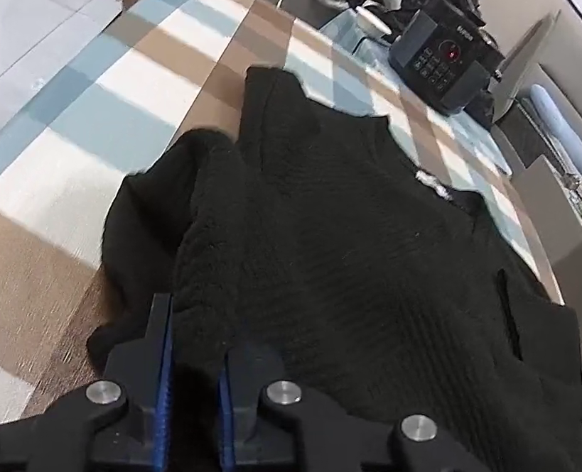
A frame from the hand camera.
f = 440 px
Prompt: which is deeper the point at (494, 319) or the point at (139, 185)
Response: the point at (494, 319)

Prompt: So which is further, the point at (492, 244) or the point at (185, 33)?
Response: the point at (492, 244)

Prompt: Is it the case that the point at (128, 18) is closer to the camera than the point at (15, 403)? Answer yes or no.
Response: no

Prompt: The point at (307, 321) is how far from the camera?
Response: around 23.1 centimetres

